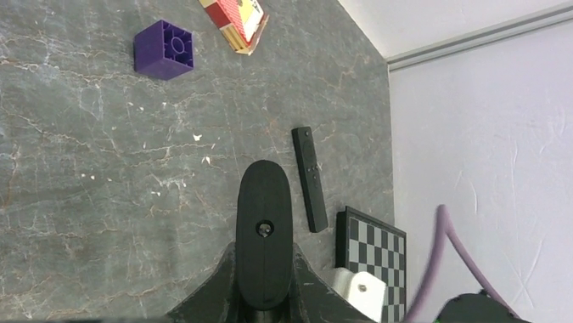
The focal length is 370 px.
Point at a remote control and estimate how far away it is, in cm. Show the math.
Position in the image: (303, 140)
Opposite edges: (301, 128), (320, 231)
Apparent size = √((320 - 301)² + (231 - 128)²) = 105 px
Physical size ≈ 14.9 cm
Depth = focal length · physical size / apparent size = 370 · 14.9 / 105 = 52.5 cm
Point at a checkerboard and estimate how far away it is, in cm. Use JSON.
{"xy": [371, 246], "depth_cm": 65.8}
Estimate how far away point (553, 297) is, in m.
0.68
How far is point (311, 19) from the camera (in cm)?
58.4
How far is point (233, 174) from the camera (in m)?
0.41
